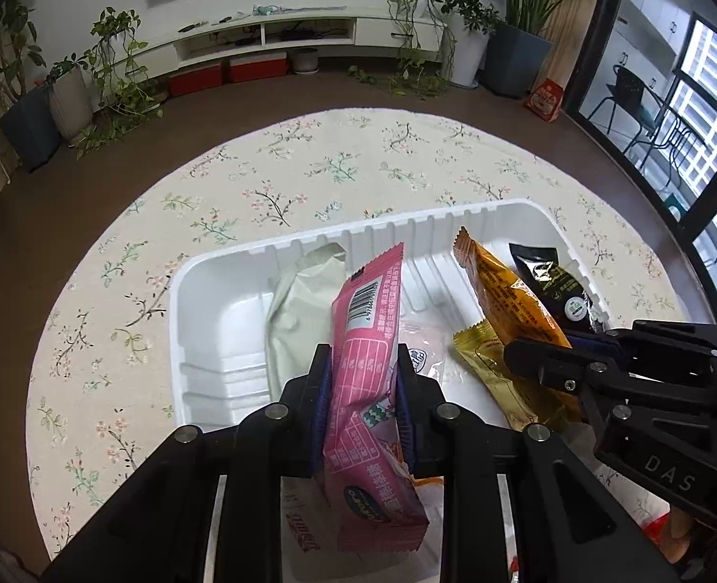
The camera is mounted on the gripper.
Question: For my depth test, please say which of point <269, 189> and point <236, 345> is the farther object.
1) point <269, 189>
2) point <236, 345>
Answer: 1) point <269, 189>

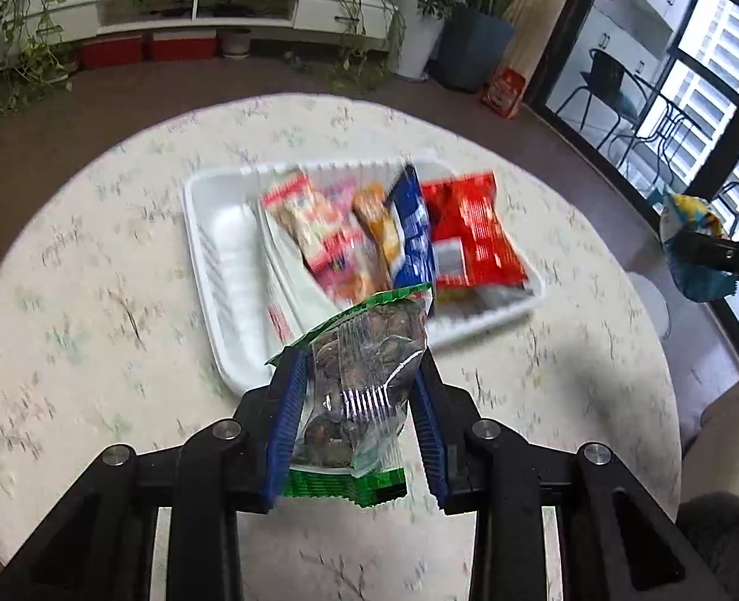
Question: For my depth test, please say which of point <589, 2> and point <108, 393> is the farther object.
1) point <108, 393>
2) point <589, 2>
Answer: 2) point <589, 2>

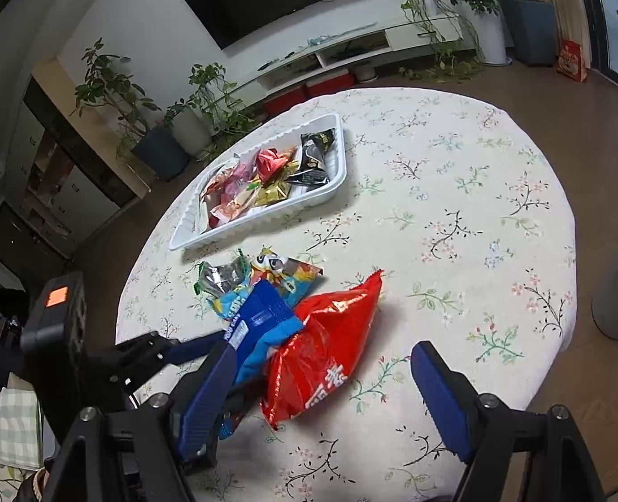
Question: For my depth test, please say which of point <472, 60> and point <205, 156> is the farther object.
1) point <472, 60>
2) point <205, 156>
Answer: 2) point <205, 156>

